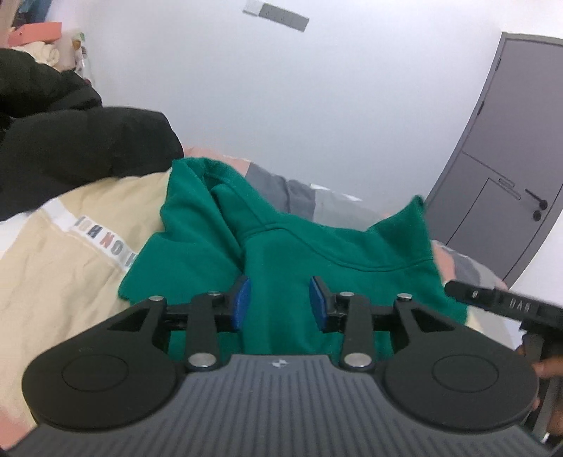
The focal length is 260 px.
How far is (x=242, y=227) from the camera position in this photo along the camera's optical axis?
0.935 feet

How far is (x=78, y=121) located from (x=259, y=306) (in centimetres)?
37.7

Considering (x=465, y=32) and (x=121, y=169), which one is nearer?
(x=121, y=169)

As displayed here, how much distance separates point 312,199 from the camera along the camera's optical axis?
54.1 cm

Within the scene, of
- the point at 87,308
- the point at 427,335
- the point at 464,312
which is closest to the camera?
the point at 427,335

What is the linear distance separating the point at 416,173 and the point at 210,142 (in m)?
1.375

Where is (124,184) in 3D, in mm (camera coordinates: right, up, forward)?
(-236, 48, 344)

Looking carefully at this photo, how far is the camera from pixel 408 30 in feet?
3.755

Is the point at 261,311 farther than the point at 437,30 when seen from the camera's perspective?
No

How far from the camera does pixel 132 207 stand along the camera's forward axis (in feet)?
1.041

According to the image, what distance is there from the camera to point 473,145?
1.360 metres

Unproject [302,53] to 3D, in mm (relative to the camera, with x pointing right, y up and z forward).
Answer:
(119, 905, 1254)

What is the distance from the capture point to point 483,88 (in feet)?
4.195

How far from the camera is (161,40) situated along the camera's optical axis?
1.160 m

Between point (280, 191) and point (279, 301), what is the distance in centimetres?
34.5

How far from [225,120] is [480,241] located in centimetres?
164.2

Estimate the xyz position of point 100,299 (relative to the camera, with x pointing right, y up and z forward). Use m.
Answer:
(-0.173, -0.079, 0.200)

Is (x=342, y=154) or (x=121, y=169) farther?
(x=342, y=154)

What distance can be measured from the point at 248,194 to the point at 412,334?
0.871ft

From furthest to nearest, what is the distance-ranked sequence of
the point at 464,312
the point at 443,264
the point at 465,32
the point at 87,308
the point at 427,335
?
the point at 465,32, the point at 443,264, the point at 464,312, the point at 87,308, the point at 427,335

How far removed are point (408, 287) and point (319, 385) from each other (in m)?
0.313

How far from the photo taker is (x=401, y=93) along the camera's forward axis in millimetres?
1360

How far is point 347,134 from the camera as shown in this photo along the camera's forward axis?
4.923 feet
